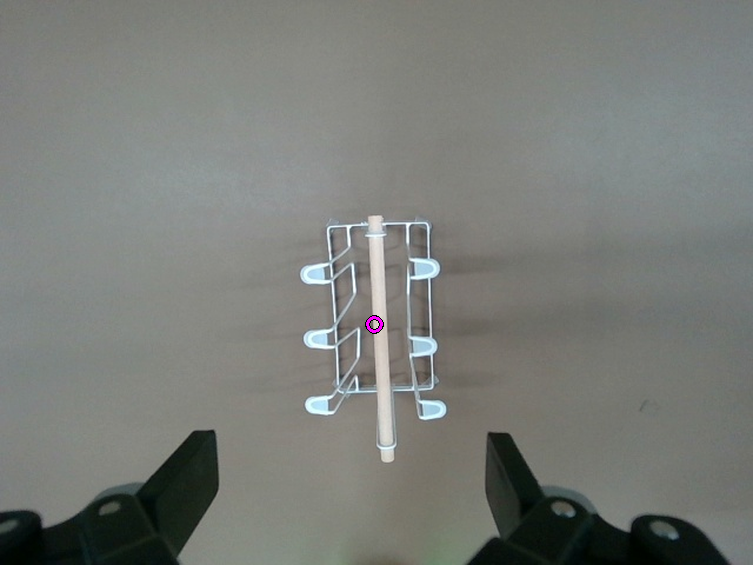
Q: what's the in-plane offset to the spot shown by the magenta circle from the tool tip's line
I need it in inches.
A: right by 0.2 inches, up by 0.1 inches
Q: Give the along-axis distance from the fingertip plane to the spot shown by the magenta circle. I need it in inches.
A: 11.0 inches
